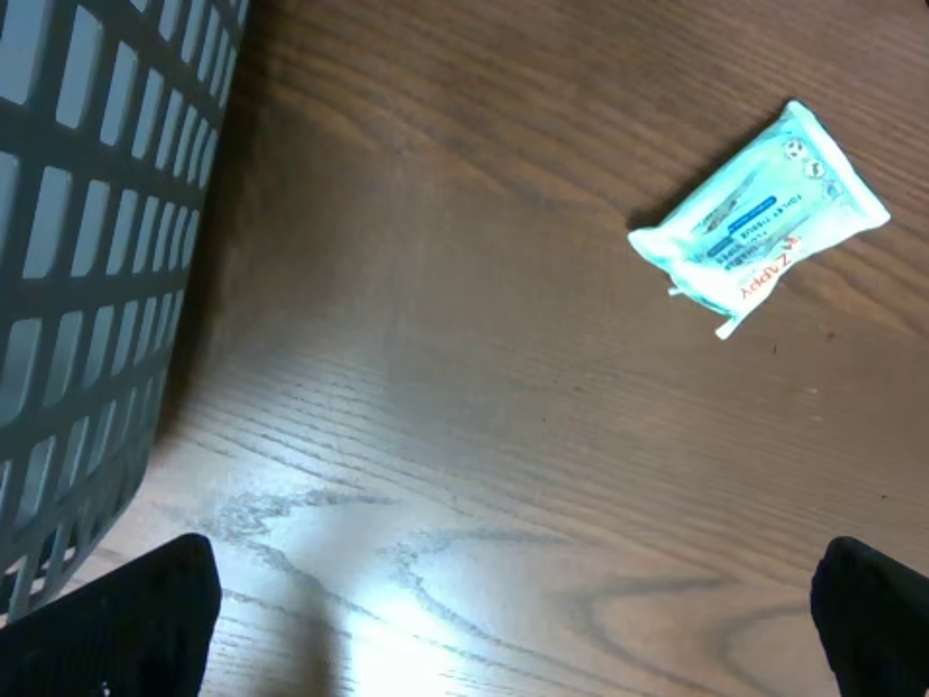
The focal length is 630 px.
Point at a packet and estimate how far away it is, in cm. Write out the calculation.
Pixel: (784, 202)
Endpoints: (678, 294), (845, 156)
Span in the image = sqrt((845 - 678)^2 + (294 - 156)^2) = 217 px
True span ≈ 12.6 cm
Depth = focal length * true span / span in the image = 630 * 12.6 / 217 = 36.6 cm
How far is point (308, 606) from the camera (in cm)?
35.4
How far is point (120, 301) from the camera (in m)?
0.218
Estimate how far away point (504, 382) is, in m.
0.357
